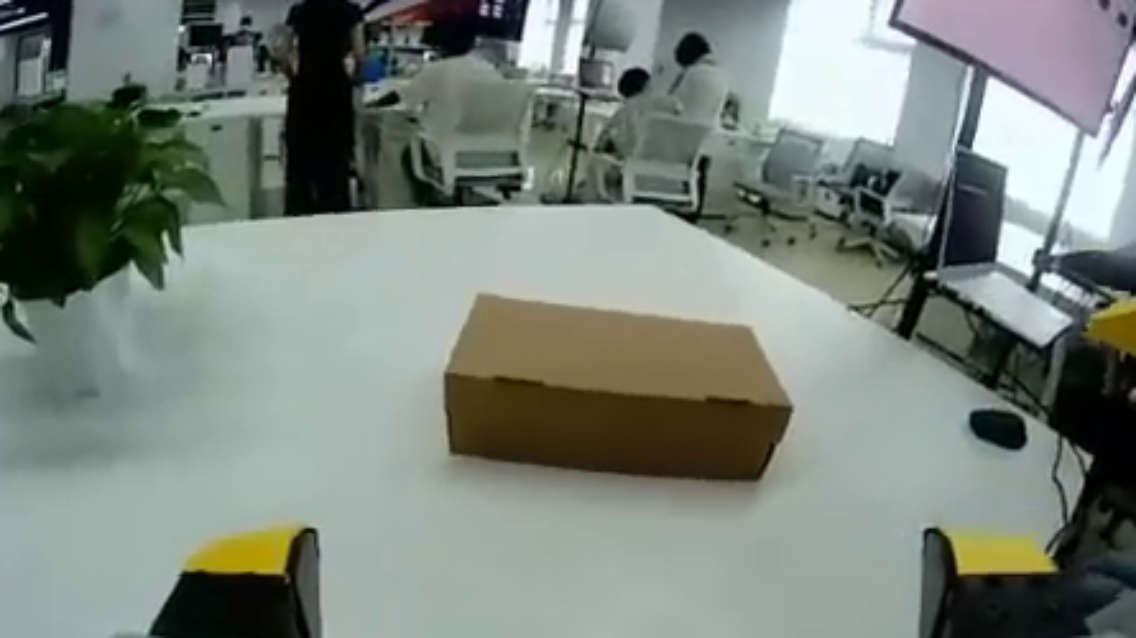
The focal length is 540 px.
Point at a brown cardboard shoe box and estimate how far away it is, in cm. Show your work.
Pixel: (565, 386)
Edge pixels: (448, 371), (790, 412)
Size in the image = √((790 - 448)² + (412 - 371)²) = 344 px
True size ≈ 29.1 cm
Distance from the camera = focal length × true size / size in the image = 540 × 29.1 / 344 = 45.7 cm
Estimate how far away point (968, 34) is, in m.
0.691
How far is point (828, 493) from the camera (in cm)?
47.6
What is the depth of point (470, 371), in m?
0.423
